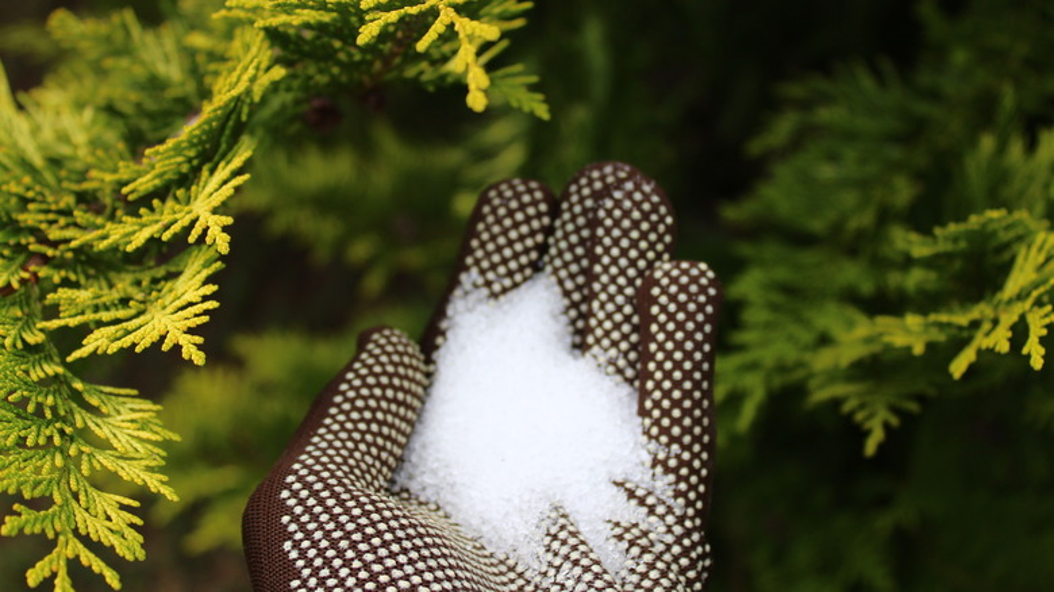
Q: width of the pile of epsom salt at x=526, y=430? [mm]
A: Approximately 66 millimeters
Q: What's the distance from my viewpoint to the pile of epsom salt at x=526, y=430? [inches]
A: Approximately 10.4 inches
